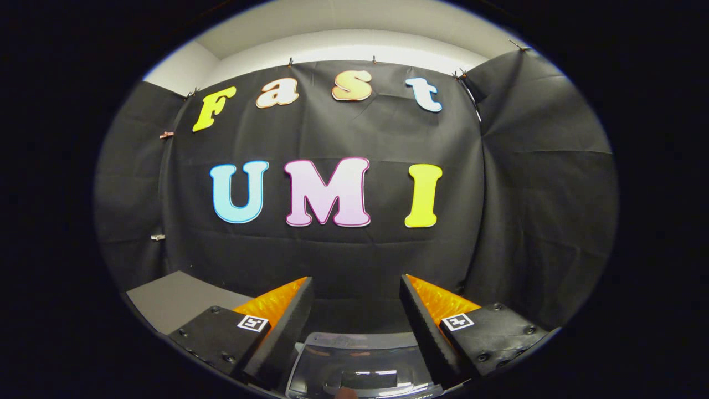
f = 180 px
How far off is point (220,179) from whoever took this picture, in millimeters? About 669 millimeters.
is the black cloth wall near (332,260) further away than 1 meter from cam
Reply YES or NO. NO.
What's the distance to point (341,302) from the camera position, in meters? About 0.719 meters.
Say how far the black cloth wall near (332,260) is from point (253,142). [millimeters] About 690 millimeters.
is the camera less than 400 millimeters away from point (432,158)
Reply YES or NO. NO.
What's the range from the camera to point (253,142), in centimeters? About 67.2 centimeters.
